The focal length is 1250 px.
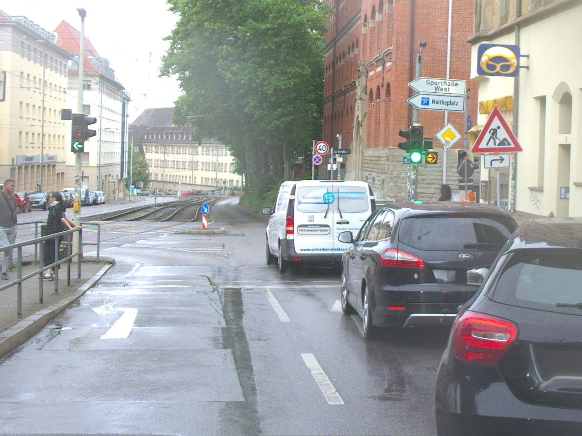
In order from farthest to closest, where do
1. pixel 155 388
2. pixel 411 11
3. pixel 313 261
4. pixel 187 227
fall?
pixel 411 11
pixel 187 227
pixel 313 261
pixel 155 388

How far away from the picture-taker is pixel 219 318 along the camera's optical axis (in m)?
15.6

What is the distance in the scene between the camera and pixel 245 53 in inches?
2996

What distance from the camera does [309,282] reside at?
23.2m

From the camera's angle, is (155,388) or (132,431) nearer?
(132,431)

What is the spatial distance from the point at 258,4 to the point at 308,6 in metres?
3.40

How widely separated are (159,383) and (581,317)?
530 cm

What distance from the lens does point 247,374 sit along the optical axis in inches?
426

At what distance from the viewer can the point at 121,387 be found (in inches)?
389

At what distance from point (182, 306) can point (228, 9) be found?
62691mm

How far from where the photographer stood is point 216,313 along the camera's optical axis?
16.5m

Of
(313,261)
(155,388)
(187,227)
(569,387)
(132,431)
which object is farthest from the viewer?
(187,227)

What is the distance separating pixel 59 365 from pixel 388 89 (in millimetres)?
49434

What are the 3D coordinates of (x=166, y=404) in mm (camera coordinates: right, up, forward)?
(-915, -1366, 9189)

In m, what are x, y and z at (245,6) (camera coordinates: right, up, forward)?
(-2.84, 13.24, 78.39)

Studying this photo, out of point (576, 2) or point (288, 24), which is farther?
point (288, 24)

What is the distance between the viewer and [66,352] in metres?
12.4

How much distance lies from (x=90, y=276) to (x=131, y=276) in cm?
172

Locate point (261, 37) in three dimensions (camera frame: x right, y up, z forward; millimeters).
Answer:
(-1791, 10904, 75817)

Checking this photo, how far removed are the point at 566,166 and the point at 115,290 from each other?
32.0 feet

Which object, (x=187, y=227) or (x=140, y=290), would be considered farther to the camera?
(x=187, y=227)

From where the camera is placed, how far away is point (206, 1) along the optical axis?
7943 cm

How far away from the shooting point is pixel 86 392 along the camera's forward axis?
9778mm
